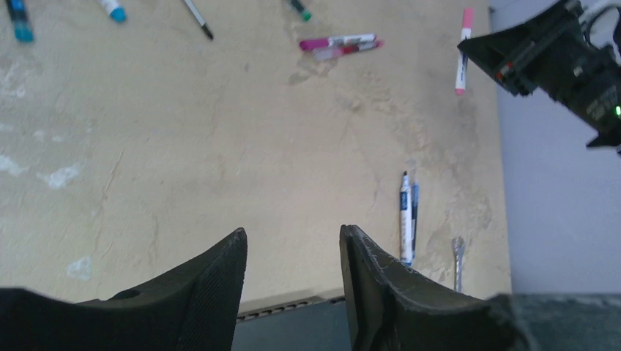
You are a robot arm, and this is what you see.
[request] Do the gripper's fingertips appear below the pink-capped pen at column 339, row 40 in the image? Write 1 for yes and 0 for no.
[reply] 1
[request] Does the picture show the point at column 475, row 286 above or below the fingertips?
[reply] below
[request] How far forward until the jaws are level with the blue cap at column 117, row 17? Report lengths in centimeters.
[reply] 18.9 cm
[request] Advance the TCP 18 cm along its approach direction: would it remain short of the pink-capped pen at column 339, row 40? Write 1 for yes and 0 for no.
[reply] 1
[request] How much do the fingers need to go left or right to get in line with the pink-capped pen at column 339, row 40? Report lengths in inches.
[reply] right: 1.6 in
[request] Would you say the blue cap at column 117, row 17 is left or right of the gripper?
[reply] left
